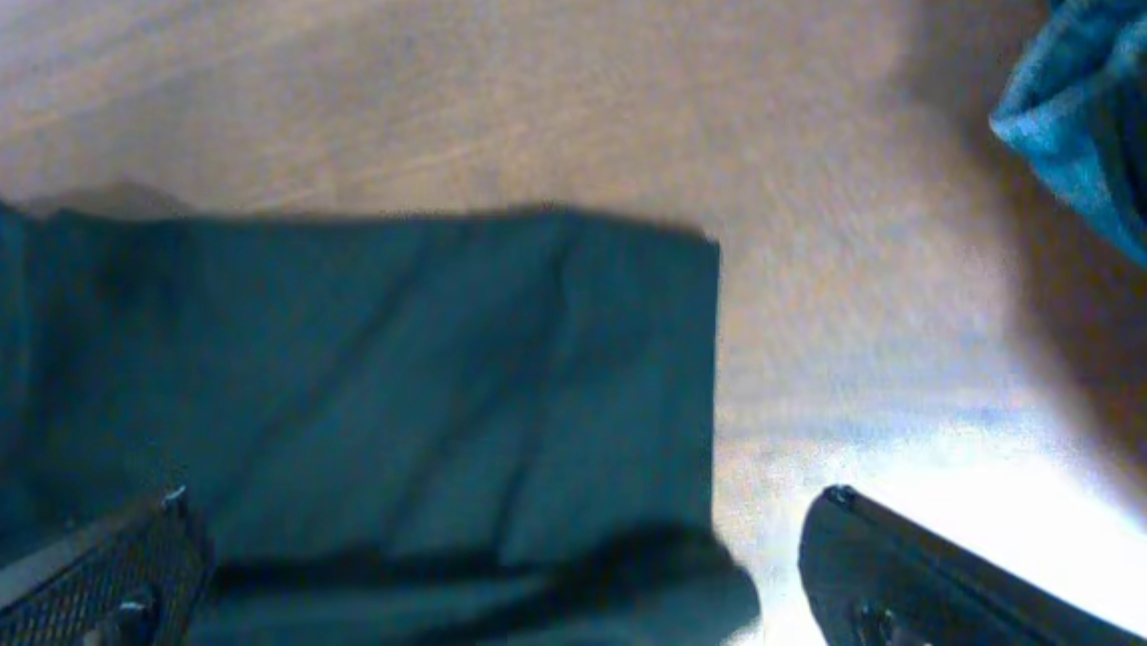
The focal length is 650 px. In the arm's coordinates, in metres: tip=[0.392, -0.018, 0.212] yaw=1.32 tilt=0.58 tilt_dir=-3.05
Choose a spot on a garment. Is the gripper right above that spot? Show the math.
Garment: at (1070, 117)
Going straight down, the gripper lands at: (603, 410)
Offset right in the picture ~ 0.175 m
Offset up in the picture ~ 0.114 m
Picture right, in the arm's axes = (cos(yaw), sin(yaw)) = (cos(1.32), sin(1.32)) = (0.248, 0.969)
Picture up, in the arm's axes = (-sin(yaw), cos(yaw)) = (-0.969, 0.248)
Move = offset right * picture right + offset up * picture up = 0.175 * (0.248, 0.969) + 0.114 * (-0.969, 0.248) = (-0.067, 0.198) m
Goal = tip + move = (0.392, -0.018) + (-0.067, 0.198) = (0.325, 0.180) m
Length of the move = sqrt((-0.067)**2 + 0.198**2) = 0.209 m
Lined up (within 0.02 m)? 0.209 >= 0.02, so no
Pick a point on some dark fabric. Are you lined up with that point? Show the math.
Dark fabric: at (412, 389)
Going straight down, the gripper lands at: (603, 410)
Offset right in the picture ~ -0.095 m
Offset up in the picture ~ 0.009 m
Picture right, in the arm's axes = (cos(yaw), sin(yaw)) = (cos(1.32), sin(1.32)) = (0.248, 0.969)
Picture up, in the arm's axes = (-sin(yaw), cos(yaw)) = (-0.969, 0.248)
Move = offset right * picture right + offset up * picture up = -0.095 * (0.248, 0.969) + 0.009 * (-0.969, 0.248) = (-0.032, -0.090) m
Goal = tip + move = (0.392, -0.018) + (-0.032, -0.090) = (0.360, -0.108) m
Length of the move = sqrt((-0.032)**2 + (-0.090)**2) = 0.096 m
Lined up (within 0.02 m)? 0.096 >= 0.02, so no
